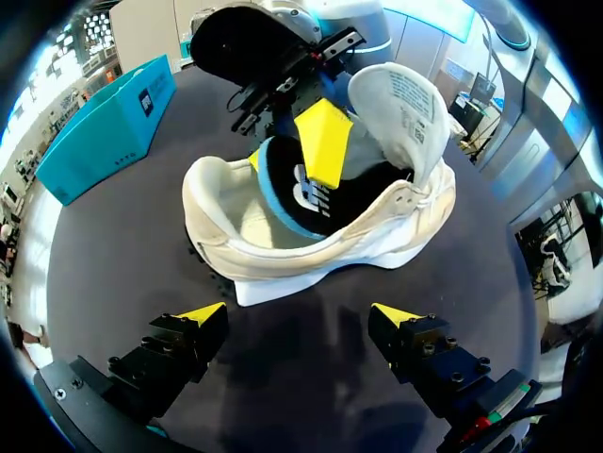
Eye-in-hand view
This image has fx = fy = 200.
Query: Between the surface at 334,315 and the surface at 323,207, what's closest to the camera?
Result: the surface at 323,207
Query: Estimate the distance that separates the surface at 442,238 and the surface at 323,207.
Result: 20.5 centimetres
Query: Estimate depth: the surface at 315,71.
Result: 9.8 centimetres
Query: Who is nearer to the camera, the surface at 442,238 or the surface at 328,83?
Result: the surface at 328,83
Query: Please give distance of the surface at 315,71 from the surface at 328,83.
Result: 1.6 centimetres
Query: Identify whichever of the surface at 236,140 and the surface at 384,296 lies farther from the camera.
Result: the surface at 236,140
